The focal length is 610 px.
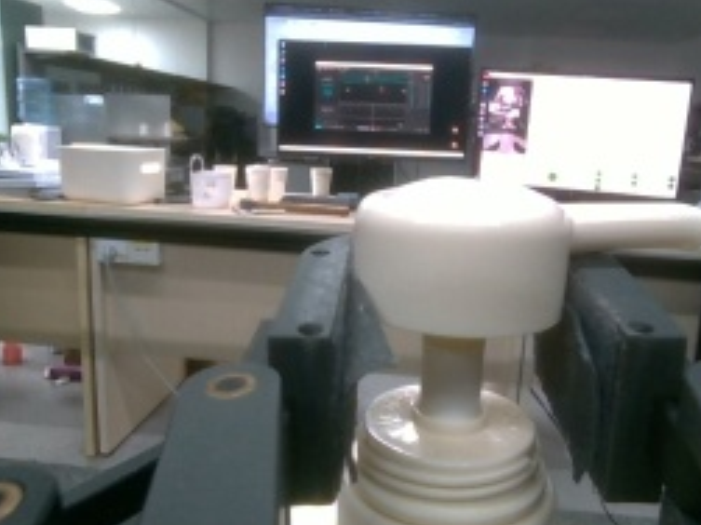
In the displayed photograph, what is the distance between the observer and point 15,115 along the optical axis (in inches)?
183.00

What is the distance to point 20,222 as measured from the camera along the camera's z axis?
1.17 metres

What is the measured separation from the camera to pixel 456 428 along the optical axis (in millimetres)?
84

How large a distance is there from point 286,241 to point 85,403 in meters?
0.97

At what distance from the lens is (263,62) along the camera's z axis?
13.399 feet

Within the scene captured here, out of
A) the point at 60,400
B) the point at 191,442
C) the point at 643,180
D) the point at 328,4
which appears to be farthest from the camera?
the point at 328,4

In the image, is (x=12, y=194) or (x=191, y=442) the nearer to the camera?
(x=191, y=442)

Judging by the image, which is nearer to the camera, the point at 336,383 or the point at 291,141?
the point at 336,383

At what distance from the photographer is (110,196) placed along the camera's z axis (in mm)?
1629

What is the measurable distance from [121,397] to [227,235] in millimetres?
922

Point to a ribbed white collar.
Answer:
(448,453)

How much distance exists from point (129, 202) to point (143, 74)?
11.042 feet

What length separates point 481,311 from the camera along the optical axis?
74mm

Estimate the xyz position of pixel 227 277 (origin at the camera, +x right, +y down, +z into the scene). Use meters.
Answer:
(-0.316, 0.039, 1.606)

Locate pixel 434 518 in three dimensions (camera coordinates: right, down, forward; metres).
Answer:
(0.011, 0.033, 0.080)

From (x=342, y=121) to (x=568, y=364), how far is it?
1870 millimetres

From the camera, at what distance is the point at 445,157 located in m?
1.91

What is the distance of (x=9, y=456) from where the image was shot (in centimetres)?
181.4
